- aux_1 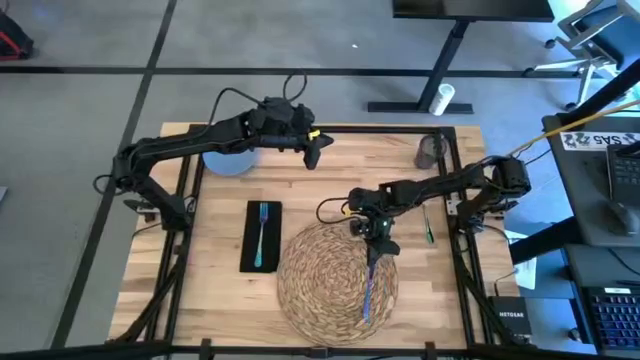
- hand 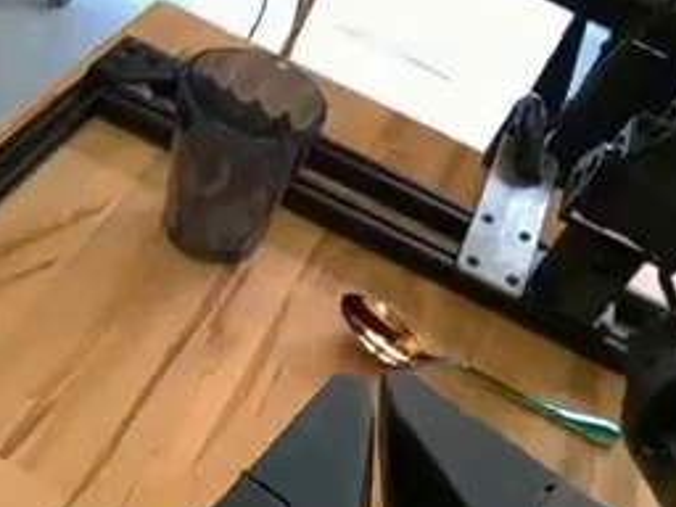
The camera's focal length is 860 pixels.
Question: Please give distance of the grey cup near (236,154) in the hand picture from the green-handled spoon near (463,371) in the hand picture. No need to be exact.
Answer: around 201 millimetres

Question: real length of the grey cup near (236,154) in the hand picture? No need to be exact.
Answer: around 132 millimetres

